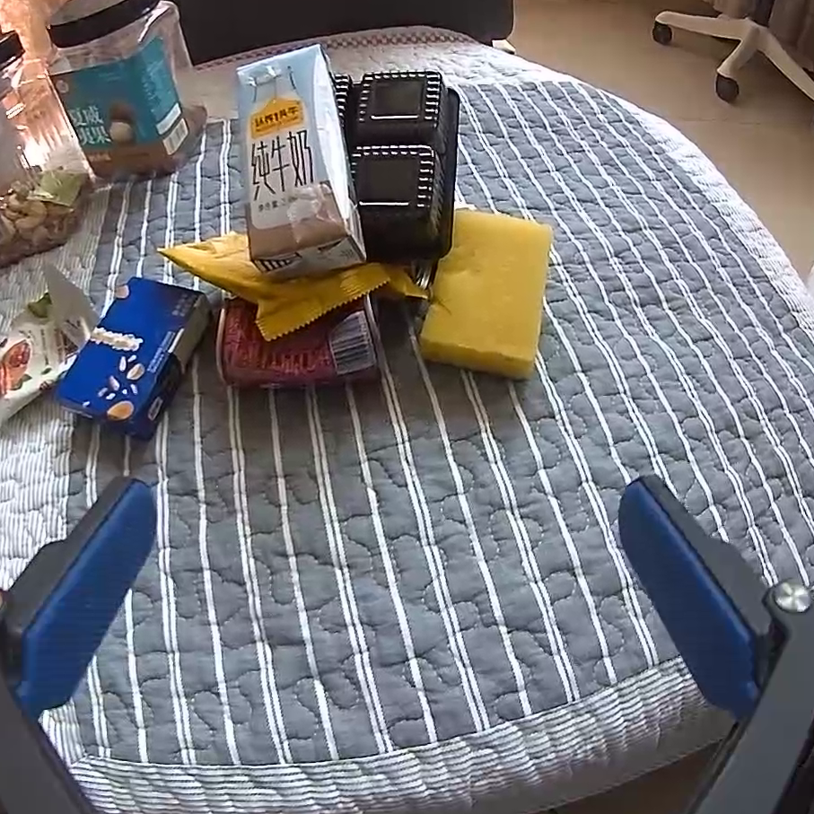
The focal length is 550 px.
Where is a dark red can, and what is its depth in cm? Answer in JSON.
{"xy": [297, 346], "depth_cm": 27.2}
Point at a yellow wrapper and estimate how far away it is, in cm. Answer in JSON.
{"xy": [275, 283], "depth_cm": 26.0}
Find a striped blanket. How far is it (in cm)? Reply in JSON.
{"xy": [409, 553], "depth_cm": 24.1}
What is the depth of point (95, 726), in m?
0.18
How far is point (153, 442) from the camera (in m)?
0.28
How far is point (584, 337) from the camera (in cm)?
31.4
